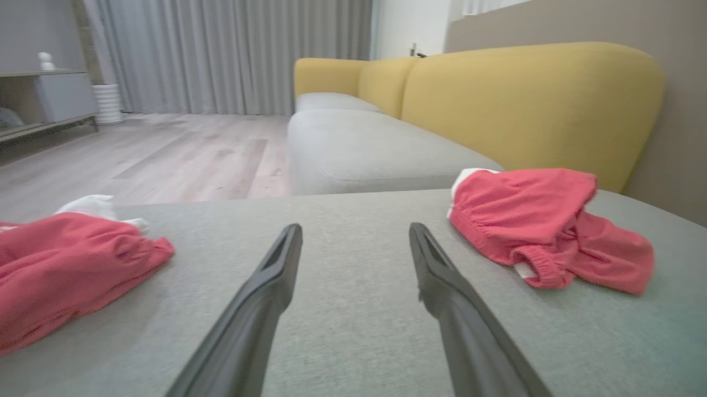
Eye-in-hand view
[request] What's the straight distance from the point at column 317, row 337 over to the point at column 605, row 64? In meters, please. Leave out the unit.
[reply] 0.847
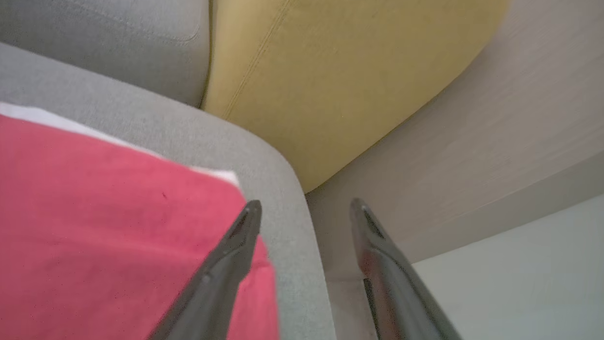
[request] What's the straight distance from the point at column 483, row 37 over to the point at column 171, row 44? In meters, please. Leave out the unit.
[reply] 0.443
